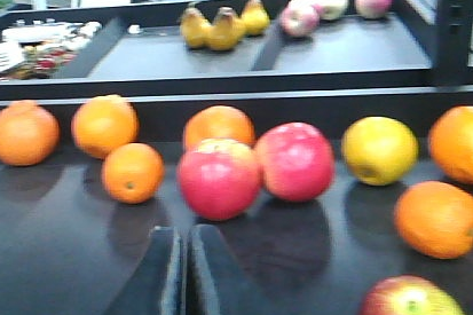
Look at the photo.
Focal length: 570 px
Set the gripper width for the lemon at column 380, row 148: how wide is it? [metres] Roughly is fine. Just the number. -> 0.09
